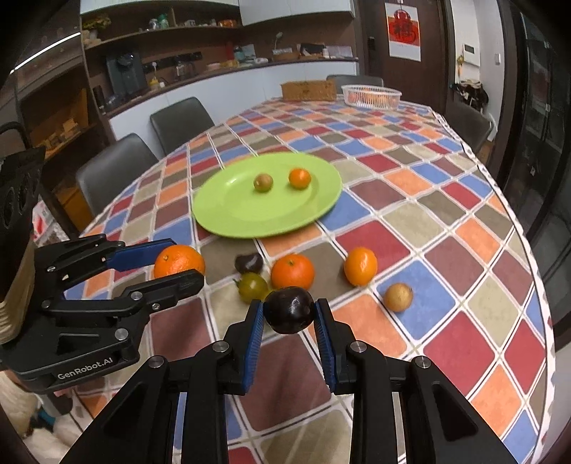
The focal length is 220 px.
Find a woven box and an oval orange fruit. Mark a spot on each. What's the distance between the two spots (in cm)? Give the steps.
Woven box: at (309, 90), depth ≈ 83.4 cm
Oval orange fruit: at (360, 267), depth ≈ 19.1 cm
Offset across the image ≈ 74.1 cm
Depth offset = 83.4 − 19.1 = 64.3 cm
Total distance = √(offset across the image² + depth offset²) = √(74.1² + 64.3²) = 98.1 cm
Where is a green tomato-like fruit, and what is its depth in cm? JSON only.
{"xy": [253, 285], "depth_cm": 19.3}
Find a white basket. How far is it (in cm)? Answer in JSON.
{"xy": [370, 96], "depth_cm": 68.7}
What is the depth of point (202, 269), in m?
0.15
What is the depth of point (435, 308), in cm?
17.3
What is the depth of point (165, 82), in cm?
113.2
